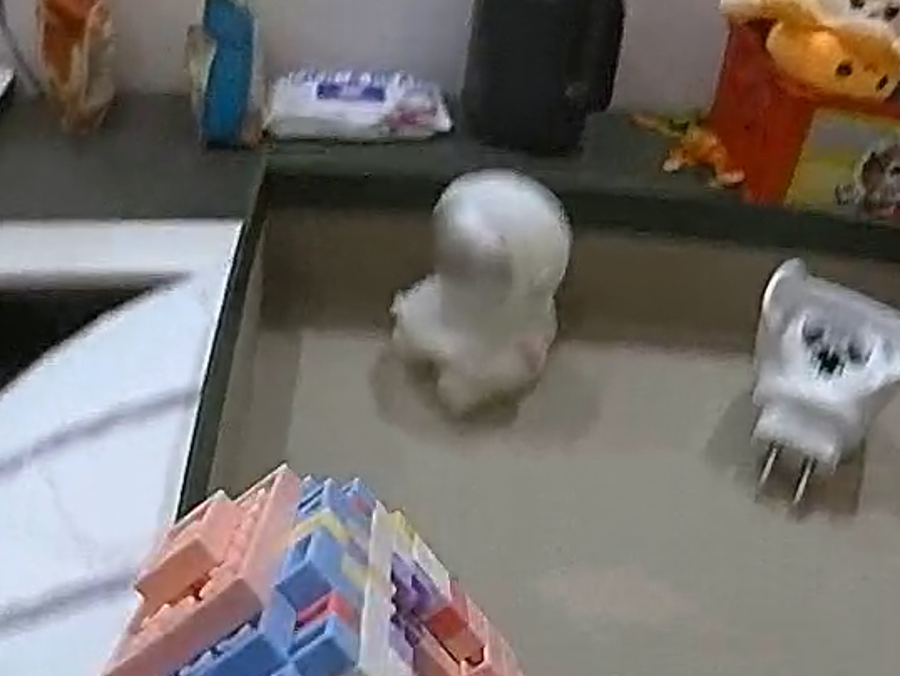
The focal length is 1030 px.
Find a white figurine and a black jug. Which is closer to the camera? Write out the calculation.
White figurine: pixel (489, 288), depth ≈ 31.5 cm
Black jug: pixel (539, 37), depth ≈ 99.1 cm
Depths: 31.5 < 99.1
Answer: white figurine
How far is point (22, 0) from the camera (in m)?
1.05
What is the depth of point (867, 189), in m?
1.03
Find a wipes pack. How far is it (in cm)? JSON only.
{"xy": [360, 104], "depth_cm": 108.6}
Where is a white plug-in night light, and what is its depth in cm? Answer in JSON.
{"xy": [828, 372], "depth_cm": 31.9}
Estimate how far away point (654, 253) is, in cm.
36.1
